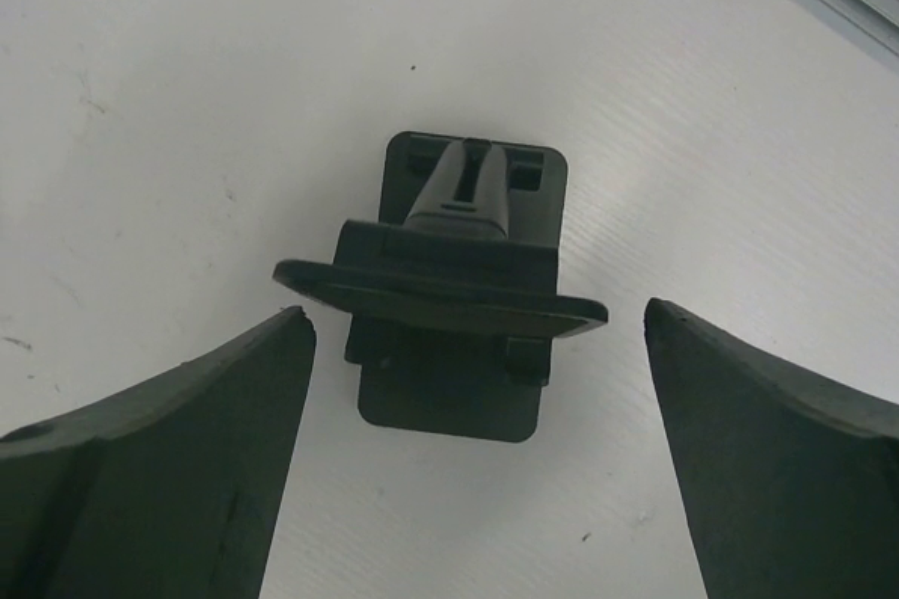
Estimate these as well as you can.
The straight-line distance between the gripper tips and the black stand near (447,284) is 32 mm.
